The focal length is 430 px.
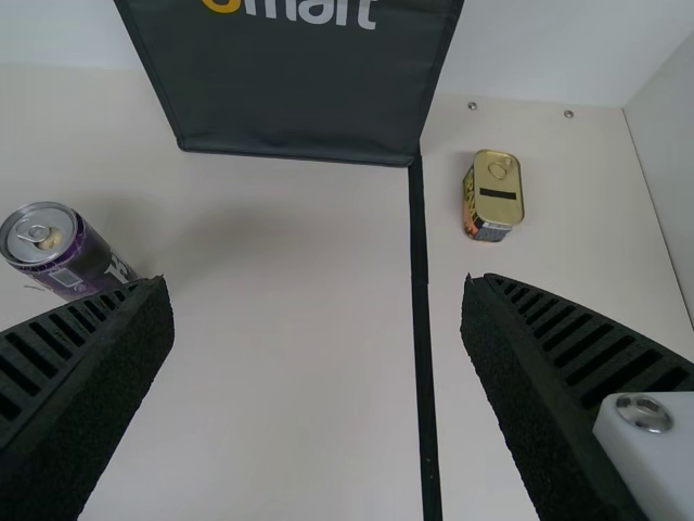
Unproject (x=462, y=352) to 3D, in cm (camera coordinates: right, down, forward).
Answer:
(11.9, 9.6, 44.4)

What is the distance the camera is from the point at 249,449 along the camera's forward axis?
39.0cm

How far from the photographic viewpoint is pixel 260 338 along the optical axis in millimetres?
435

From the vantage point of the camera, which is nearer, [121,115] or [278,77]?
[278,77]

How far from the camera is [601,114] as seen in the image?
0.61 metres

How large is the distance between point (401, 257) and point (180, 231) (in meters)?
0.25

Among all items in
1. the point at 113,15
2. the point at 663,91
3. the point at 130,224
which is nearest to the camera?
the point at 130,224

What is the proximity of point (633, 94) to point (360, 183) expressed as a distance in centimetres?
42.1

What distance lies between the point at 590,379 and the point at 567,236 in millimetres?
499

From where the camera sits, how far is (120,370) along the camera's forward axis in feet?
0.29

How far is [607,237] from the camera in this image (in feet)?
1.71

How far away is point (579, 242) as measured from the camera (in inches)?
20.24

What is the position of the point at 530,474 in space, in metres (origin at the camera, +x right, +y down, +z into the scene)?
(0.033, 0.038, 0.076)

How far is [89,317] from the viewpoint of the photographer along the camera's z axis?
92 millimetres

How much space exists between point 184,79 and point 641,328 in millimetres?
563

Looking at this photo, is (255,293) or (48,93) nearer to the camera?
(255,293)

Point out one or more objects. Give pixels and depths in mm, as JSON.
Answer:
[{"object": "can", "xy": [66, 258], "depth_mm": 307}]

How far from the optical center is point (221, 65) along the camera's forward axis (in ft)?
1.37
